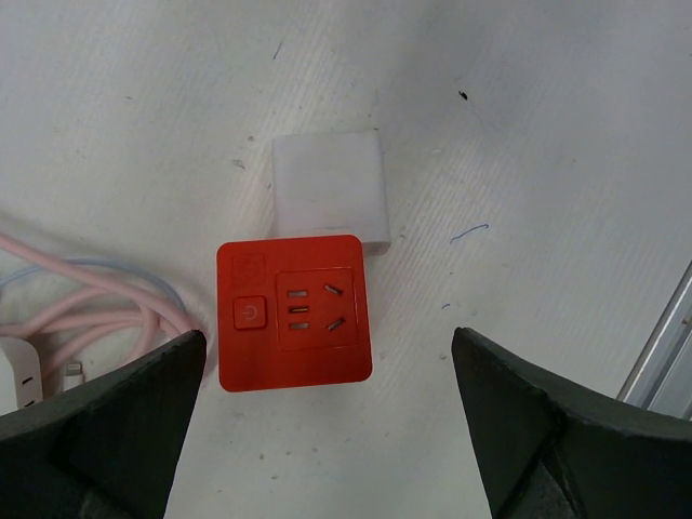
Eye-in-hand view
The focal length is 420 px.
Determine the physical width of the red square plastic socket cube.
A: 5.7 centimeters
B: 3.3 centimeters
A
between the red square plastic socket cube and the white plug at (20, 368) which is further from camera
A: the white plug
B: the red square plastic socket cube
A
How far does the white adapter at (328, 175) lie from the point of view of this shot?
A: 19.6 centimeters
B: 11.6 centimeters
A
